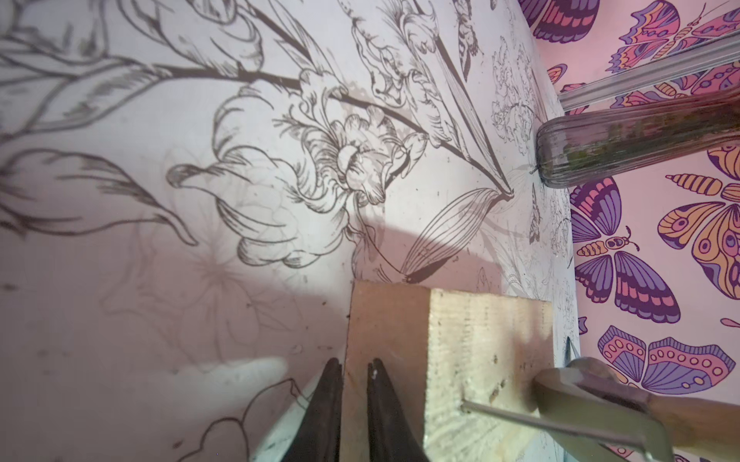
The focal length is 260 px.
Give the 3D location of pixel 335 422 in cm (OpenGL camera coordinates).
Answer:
(-0.7, -5.9, -8.3)

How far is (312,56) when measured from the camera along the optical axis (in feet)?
0.36

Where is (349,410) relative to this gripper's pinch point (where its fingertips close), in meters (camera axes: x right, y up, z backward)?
(-0.004, -0.018, -0.008)

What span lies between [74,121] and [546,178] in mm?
504

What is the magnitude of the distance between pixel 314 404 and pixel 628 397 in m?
0.17

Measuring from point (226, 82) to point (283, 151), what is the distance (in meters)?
0.03

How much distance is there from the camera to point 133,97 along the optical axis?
0.07 m

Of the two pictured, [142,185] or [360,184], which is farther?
[360,184]

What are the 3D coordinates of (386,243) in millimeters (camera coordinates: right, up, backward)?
(15, -9, -137)

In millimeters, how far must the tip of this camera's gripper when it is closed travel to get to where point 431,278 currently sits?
86

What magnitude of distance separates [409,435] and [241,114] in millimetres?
102

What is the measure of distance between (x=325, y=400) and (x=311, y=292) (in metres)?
0.04

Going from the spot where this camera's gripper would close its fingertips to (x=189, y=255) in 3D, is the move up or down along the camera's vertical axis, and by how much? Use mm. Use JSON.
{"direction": "up", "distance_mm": 42}

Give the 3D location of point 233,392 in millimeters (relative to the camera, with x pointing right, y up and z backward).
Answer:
(-39, -49, -81)

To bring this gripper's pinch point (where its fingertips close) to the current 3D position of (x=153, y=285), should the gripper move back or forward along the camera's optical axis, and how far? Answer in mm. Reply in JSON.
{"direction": "back", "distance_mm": 26}

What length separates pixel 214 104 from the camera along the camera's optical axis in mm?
83

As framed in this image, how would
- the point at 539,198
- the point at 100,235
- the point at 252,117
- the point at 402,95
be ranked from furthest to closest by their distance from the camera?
the point at 539,198
the point at 402,95
the point at 252,117
the point at 100,235

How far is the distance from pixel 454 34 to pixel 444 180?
0.12 meters

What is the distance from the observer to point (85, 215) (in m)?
0.06

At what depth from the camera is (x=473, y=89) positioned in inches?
9.33

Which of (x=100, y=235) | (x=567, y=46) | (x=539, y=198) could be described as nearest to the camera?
(x=100, y=235)

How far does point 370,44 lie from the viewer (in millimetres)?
138

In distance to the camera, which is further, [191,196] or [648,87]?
[648,87]

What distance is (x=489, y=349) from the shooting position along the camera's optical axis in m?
0.12

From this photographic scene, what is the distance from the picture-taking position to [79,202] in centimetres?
6.1

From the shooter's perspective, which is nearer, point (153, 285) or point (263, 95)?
point (153, 285)

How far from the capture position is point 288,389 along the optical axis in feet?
0.31
